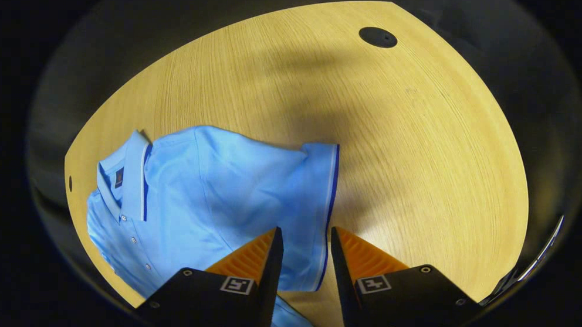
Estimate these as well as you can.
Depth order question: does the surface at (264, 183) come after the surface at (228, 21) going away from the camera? No
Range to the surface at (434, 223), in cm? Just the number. 13
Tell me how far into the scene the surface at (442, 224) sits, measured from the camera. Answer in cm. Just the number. 13
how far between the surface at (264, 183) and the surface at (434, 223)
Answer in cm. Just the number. 17
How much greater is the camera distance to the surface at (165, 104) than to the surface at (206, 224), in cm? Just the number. 4
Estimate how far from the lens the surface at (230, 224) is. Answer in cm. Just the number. 16
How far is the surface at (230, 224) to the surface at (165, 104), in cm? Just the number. 19
